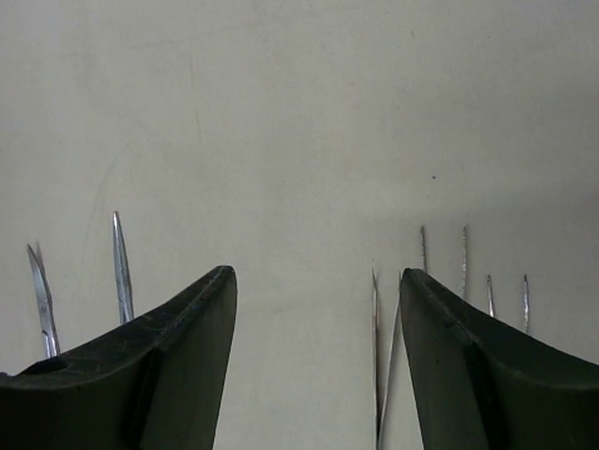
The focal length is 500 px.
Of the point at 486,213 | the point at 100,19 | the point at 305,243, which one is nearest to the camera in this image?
the point at 486,213

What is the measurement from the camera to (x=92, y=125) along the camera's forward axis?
31.0 cm

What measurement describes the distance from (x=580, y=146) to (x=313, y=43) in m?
0.13

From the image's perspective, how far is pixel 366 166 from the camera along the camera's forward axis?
0.809ft

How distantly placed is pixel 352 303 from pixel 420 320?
0.15m

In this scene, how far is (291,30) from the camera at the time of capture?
0.25 metres

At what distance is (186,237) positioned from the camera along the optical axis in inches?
11.70

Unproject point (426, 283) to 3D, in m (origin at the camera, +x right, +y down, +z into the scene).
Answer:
(0.032, 0.015, 0.124)

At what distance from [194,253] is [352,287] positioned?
98mm

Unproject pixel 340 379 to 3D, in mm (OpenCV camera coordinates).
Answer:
(23, 85, 274)

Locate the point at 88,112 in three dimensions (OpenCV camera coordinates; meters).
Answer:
(-0.131, -0.070, 0.309)

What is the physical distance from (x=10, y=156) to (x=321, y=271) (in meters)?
0.23

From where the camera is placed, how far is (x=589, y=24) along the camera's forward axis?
0.648ft

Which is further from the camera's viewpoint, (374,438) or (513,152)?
(374,438)

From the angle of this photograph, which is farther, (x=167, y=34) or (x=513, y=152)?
(x=167, y=34)

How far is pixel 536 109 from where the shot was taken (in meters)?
0.21

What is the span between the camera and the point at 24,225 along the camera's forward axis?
349 mm

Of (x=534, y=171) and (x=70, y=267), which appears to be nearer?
(x=534, y=171)

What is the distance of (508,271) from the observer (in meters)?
0.23

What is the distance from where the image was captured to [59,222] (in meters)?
0.34

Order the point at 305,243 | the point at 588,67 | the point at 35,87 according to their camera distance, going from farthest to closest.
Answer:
the point at 35,87
the point at 305,243
the point at 588,67

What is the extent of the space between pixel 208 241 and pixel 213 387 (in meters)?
0.17

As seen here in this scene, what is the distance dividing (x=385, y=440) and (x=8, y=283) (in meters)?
0.29
